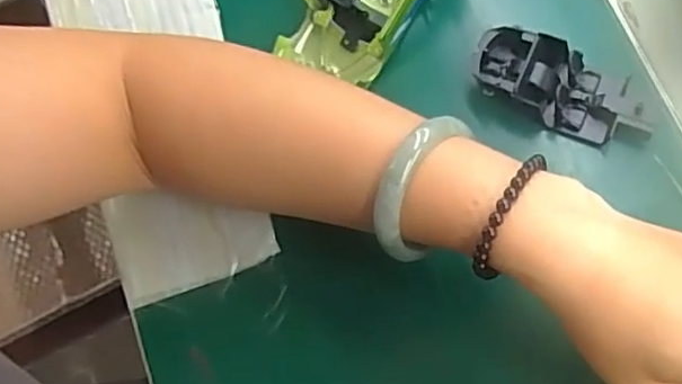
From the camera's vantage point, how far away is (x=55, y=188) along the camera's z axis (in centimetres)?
31.3

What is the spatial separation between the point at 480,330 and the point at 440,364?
26 mm

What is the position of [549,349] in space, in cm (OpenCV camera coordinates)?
(9.8, 7.5, 29.6)

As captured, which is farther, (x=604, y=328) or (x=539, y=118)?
(x=539, y=118)

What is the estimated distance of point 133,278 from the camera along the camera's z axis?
36.2 centimetres

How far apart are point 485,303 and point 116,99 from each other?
18.4 centimetres

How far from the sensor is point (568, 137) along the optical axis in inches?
13.54

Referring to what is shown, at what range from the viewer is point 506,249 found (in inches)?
9.51

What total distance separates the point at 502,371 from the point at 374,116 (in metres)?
0.13

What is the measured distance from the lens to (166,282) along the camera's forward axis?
0.36 metres

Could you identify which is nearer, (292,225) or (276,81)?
(276,81)

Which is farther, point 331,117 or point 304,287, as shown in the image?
point 304,287

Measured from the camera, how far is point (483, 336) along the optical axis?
31.0 centimetres

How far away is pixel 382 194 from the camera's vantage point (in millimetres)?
265

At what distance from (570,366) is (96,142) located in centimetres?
22.9

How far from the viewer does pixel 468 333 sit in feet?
1.03

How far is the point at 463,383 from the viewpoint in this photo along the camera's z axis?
1.002ft

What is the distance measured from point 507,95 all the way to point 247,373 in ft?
0.63

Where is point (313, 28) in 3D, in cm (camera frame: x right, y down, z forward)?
(-1.2, -9.0, 39.1)

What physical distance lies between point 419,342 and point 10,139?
189mm

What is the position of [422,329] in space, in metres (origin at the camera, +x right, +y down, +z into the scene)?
(0.040, 0.068, 0.321)

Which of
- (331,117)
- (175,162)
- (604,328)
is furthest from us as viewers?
(175,162)

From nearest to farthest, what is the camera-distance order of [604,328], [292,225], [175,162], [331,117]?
[604,328], [331,117], [175,162], [292,225]
